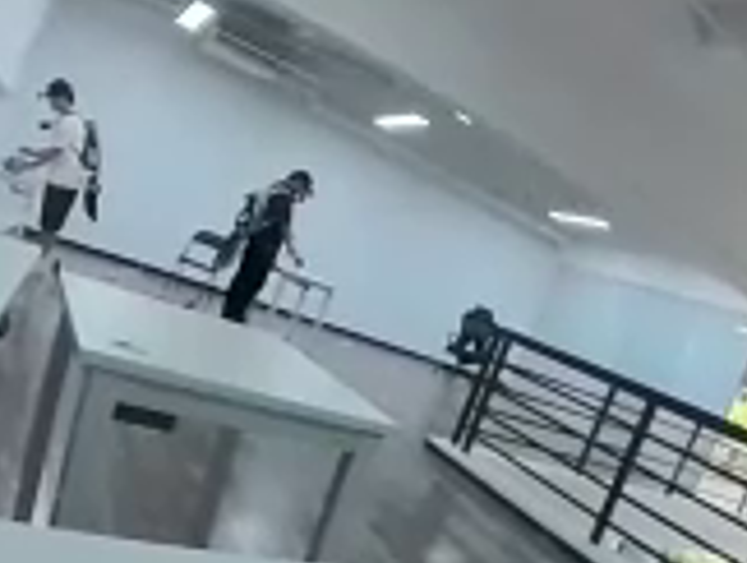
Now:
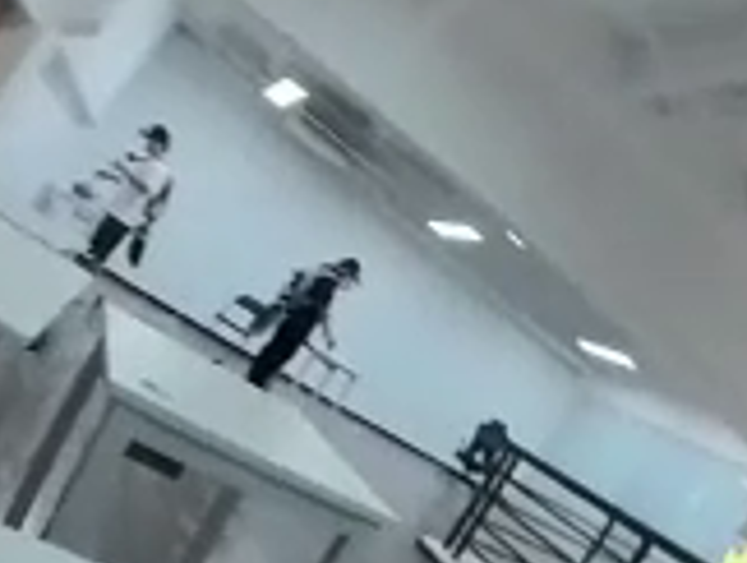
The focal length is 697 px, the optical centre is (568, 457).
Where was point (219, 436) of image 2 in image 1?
[204, 380]
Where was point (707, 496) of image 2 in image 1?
[703, 346]
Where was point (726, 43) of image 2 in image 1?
out of view
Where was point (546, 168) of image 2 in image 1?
[481, 39]
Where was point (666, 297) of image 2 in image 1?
[629, 151]
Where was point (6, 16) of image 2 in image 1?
out of view
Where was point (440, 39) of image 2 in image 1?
out of view
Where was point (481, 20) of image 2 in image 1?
out of view
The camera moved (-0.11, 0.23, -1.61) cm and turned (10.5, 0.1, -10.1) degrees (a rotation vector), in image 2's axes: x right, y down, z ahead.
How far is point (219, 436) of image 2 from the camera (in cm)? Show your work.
Same point in image 1: (204, 380)
Lens distortion: too large to triangulate
Depth by eye ≈ 109.8 cm
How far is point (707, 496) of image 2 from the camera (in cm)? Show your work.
Same point in image 1: (703, 346)
Lens distortion: small
With the camera's turn undone = (703, 346) rotated by (-10.5, -0.1, 10.1) degrees = (707, 499)
Disparity in y = 499 - 496 = 3 px, too small to triangulate
Depth by eye ≈ 544.3 cm
